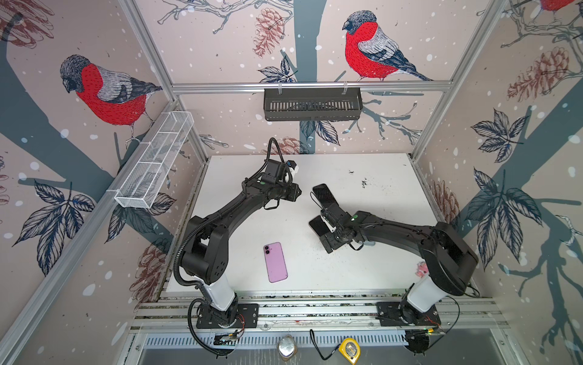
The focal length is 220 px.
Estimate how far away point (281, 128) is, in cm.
114.7
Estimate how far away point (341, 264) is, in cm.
86.4
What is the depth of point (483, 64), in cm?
84.4
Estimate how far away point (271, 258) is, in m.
0.88
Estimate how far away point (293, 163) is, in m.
0.82
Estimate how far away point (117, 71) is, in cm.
69.8
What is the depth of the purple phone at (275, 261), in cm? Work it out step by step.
Real span ≈ 15.2 cm
Opposite edges: (271, 241), (279, 281)
Span in the image = √((279 − 271)² + (281 − 241)²) = 41 px
Depth = focal length × real span / span in the image = 220 × 15.2 / 41 = 81.6 cm
